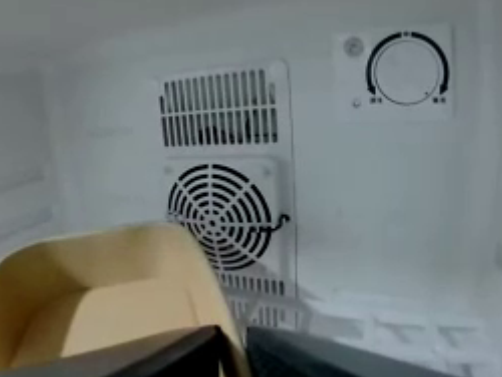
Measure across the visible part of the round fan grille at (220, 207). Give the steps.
True span ≈ 8.1 cm
Edge pixels: (187, 170), (262, 254)
Apparent span = √((262 - 187)² + (254 - 170)²) = 113 px
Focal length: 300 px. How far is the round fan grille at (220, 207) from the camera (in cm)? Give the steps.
Depth = focal length × true span / apparent span = 300 × 8.1 / 113 = 21.5 cm
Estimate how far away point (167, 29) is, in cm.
19.5
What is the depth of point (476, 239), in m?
0.15
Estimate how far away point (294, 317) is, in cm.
22.6
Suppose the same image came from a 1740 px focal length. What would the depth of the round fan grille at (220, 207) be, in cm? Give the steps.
Depth = focal length × true span / apparent span = 1740 × 8.1 / 113 = 124.7 cm
